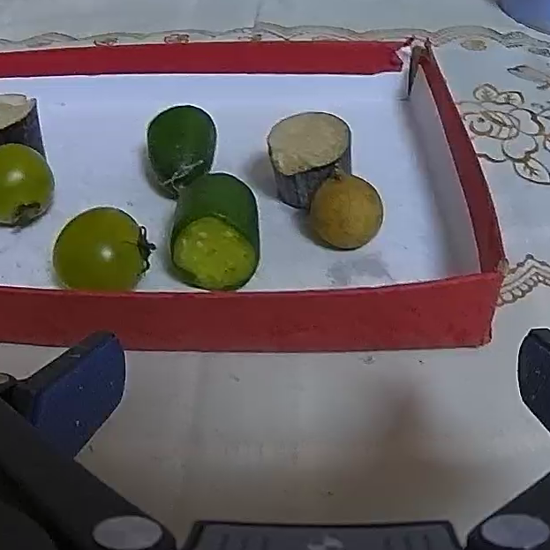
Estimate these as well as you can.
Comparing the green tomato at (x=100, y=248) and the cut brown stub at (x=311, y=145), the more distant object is the cut brown stub.
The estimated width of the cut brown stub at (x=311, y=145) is 3.3 cm.
